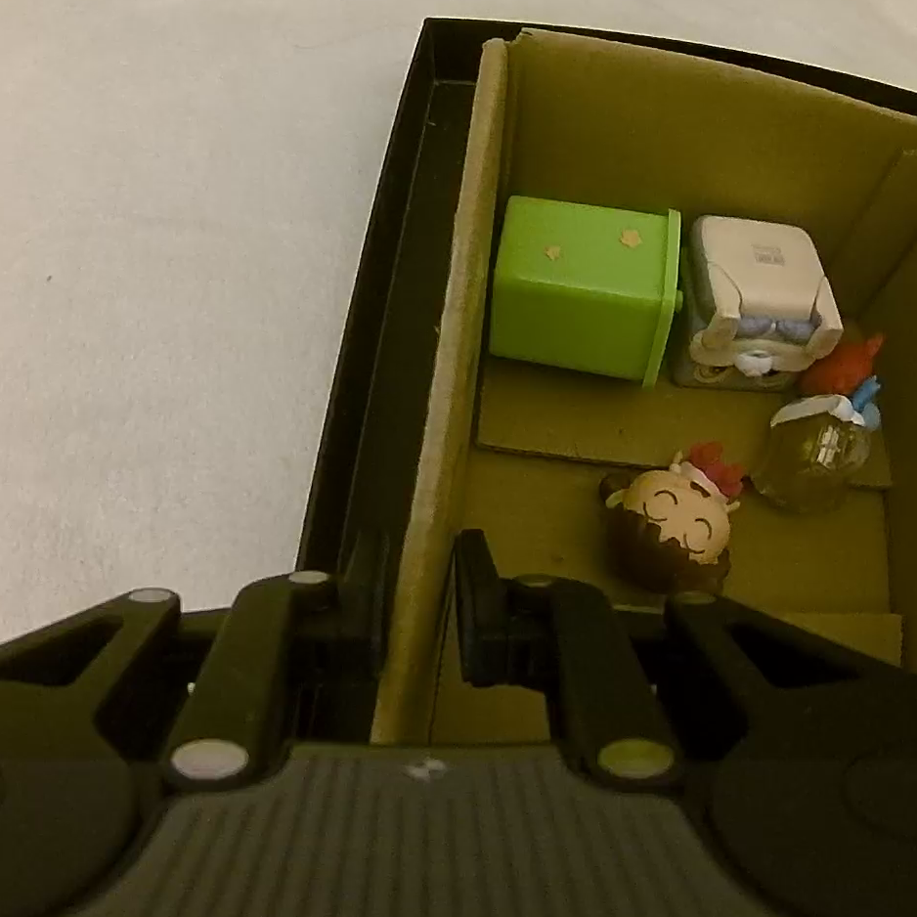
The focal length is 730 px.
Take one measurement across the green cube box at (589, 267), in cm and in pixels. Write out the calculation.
Real span ≈ 4.5 cm
Edge pixels: (571, 367), (601, 208)
Apparent span = √((601 - 571)² + (367 - 208)²) = 162 px
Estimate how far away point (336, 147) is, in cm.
29.4
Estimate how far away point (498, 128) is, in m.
0.168
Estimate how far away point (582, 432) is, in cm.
21.3
